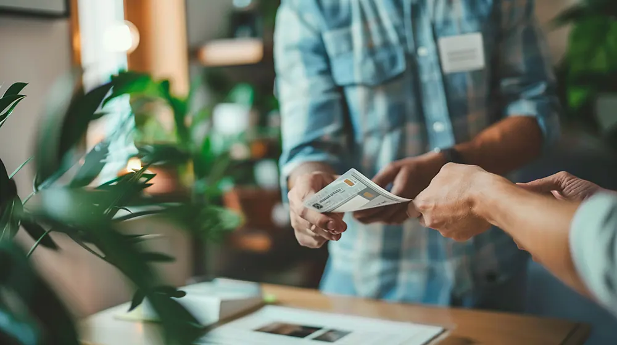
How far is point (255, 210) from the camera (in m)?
2.314
